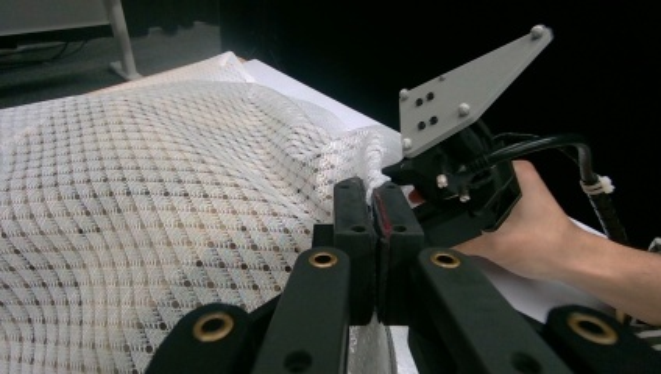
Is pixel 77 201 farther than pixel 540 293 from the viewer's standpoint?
No

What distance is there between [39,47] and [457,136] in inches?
79.95

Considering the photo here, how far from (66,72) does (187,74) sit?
4.813 feet

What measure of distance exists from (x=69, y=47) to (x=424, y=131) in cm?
201.2

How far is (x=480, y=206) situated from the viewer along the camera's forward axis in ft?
0.66

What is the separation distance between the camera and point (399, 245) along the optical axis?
83mm

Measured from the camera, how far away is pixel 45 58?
1.50 m

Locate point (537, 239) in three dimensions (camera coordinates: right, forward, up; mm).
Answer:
(154, 248, -39)

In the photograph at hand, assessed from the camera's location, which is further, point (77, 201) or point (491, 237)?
point (491, 237)

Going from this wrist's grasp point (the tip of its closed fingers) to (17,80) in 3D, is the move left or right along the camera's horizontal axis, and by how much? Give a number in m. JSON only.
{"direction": "left", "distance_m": 1.263}

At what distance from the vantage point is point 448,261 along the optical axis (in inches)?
2.99

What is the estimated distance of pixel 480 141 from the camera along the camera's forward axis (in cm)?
18.8

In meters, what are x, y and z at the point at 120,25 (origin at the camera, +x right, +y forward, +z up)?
(-0.847, 1.361, 0.654)

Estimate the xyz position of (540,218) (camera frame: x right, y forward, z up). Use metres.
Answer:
(0.157, 0.249, -0.024)

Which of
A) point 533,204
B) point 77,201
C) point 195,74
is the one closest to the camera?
point 77,201

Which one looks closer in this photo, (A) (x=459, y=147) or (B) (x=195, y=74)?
(A) (x=459, y=147)

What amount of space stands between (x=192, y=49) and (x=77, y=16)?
562mm

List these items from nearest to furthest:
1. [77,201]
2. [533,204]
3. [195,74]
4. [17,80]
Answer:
1. [77,201]
2. [533,204]
3. [195,74]
4. [17,80]

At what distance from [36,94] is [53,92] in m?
0.05

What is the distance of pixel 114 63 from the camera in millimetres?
1530

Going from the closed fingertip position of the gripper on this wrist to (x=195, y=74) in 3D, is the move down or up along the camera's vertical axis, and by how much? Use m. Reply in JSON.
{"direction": "up", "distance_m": 0.144}

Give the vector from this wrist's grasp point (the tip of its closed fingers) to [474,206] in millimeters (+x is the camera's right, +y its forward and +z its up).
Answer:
(77, 90, -5)

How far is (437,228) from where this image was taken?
21.2 cm

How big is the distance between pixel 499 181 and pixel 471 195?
18 millimetres

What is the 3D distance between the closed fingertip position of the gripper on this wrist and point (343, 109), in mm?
347

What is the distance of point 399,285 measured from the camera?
85 millimetres

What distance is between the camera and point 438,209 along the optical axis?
0.21 meters
